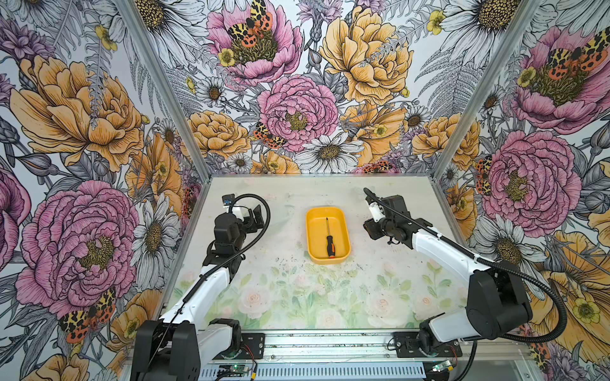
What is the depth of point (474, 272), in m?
0.47
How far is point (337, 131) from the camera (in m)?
1.07
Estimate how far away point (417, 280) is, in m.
0.90
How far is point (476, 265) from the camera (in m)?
0.48
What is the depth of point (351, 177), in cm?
126.0
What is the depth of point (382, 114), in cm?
102.2
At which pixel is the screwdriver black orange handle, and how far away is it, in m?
(331, 251), 0.936 m
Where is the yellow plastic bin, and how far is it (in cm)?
(318, 229), 104.4 cm
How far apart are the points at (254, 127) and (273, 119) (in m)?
0.10
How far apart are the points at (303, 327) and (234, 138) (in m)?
0.84
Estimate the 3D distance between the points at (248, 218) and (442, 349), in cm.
68.3
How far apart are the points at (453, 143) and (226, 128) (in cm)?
102.5
